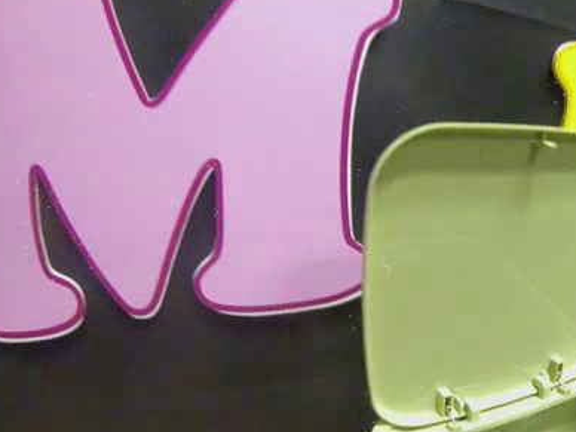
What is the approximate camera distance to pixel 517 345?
255mm

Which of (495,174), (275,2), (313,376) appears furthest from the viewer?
(313,376)

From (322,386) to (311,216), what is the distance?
181mm

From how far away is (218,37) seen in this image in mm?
331

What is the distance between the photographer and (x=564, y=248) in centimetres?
24.3

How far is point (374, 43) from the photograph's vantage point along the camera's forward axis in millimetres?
355

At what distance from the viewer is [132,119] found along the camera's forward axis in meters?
0.332

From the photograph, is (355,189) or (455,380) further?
(355,189)

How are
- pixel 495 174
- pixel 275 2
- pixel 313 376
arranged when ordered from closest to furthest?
pixel 495 174 → pixel 275 2 → pixel 313 376

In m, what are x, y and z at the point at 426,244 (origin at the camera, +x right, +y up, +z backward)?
(0.069, -0.016, -0.227)

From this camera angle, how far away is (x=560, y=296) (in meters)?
0.252

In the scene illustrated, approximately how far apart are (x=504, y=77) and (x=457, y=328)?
274mm

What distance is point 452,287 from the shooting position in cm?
23.7

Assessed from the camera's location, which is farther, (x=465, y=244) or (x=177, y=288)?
(x=177, y=288)

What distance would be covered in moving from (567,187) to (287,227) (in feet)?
0.701

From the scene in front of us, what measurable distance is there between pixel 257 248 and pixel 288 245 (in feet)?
0.083

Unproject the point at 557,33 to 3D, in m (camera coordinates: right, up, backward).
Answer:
(0.243, 0.215, -0.385)

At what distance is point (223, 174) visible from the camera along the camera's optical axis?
356mm

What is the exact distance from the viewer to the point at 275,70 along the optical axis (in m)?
0.346

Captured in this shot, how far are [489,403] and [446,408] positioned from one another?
0.102 feet

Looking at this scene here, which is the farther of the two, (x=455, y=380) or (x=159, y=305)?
(x=159, y=305)

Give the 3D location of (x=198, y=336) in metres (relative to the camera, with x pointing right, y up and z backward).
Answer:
(-0.082, -0.105, -0.383)

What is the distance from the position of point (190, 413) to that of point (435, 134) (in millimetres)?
344
